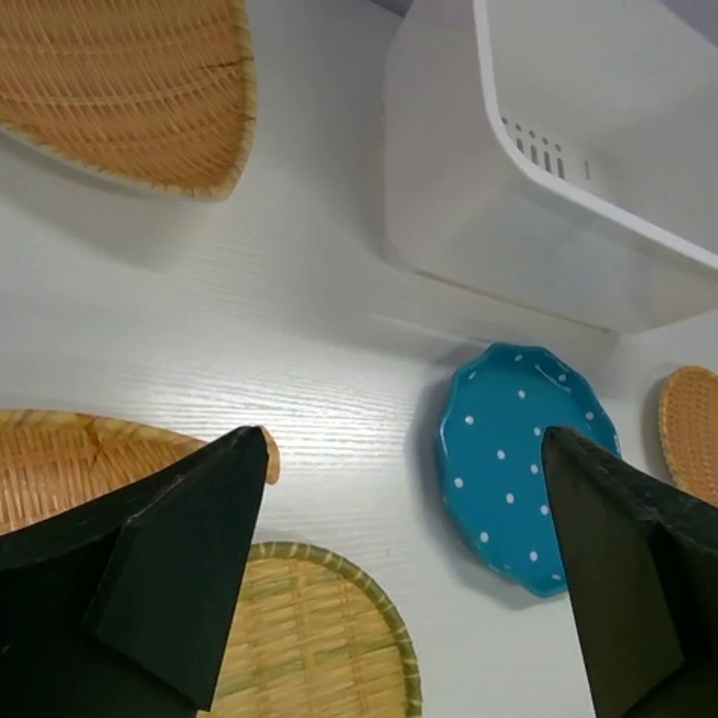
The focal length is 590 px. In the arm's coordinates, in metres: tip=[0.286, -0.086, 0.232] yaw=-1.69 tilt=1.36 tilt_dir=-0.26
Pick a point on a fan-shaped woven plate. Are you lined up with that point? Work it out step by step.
Fan-shaped woven plate: at (133, 89)
Spot straight below the gripper: (190, 544)
Gap right in the picture ≈ -0.084 m
Gap up in the picture ≈ 0.280 m
Picture right, in the arm's axes = (cos(yaw), sin(yaw)) = (cos(-1.69), sin(-1.69)) = (-0.119, -0.993)
Picture up, in the arm's axes = (-sin(yaw), cos(yaw)) = (0.993, -0.119)
Move = gap right * picture right + gap up * picture up = -0.084 * (-0.119, -0.993) + 0.280 * (0.993, -0.119) = (0.288, 0.050) m
New position = tip + move = (0.286, -0.086) + (0.288, 0.050) = (0.574, -0.036) m
Distance to move = sqrt(0.288^2 + 0.050^2) = 0.292 m
Lined up (within 0.02 m)? 0.292 >= 0.02, so no
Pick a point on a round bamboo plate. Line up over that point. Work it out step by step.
Round bamboo plate: at (321, 649)
Spot straight below the gripper: (190, 544)
Gap right in the picture ≈ 0.077 m
Gap up in the picture ≈ -0.053 m
Picture right, in the arm's axes = (cos(yaw), sin(yaw)) = (cos(-1.69), sin(-1.69)) = (-0.119, -0.993)
Picture up, in the arm's axes = (-sin(yaw), cos(yaw)) = (0.993, -0.119)
Move = gap right * picture right + gap up * picture up = 0.077 * (-0.119, -0.993) + (-0.053) * (0.993, -0.119) = (-0.062, -0.070) m
New position = tip + move = (0.286, -0.086) + (-0.062, -0.070) = (0.224, -0.156) m
Distance to move = sqrt((-0.062)^2 + (-0.070)^2) = 0.094 m
Already lined up (within 0.02 m)? 0.094 >= 0.02, so no
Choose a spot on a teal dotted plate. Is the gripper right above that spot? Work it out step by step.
Teal dotted plate: at (516, 392)
Spot straight below the gripper: (190, 544)
Gap right in the picture ≈ 0.236 m
Gap up in the picture ≈ 0.138 m
Picture right, in the arm's axes = (cos(yaw), sin(yaw)) = (cos(-1.69), sin(-1.69)) = (-0.119, -0.993)
Picture up, in the arm's axes = (-sin(yaw), cos(yaw)) = (0.993, -0.119)
Move = gap right * picture right + gap up * picture up = 0.236 * (-0.119, -0.993) + 0.138 * (0.993, -0.119) = (0.109, -0.251) m
New position = tip + move = (0.286, -0.086) + (0.109, -0.251) = (0.395, -0.337) m
Distance to move = sqrt(0.109^2 + (-0.251)^2) = 0.274 m
Lined up (within 0.02 m)? 0.274 >= 0.02, so no
